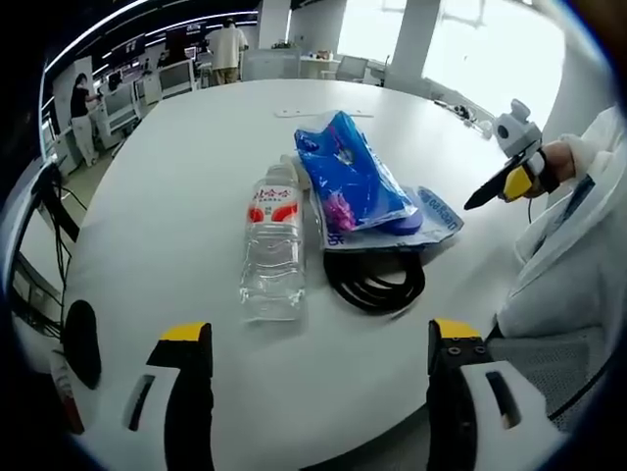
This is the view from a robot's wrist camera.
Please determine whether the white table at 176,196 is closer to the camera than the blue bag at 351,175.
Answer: No
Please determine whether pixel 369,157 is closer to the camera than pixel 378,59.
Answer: Yes
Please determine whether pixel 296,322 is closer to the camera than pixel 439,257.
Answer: Yes
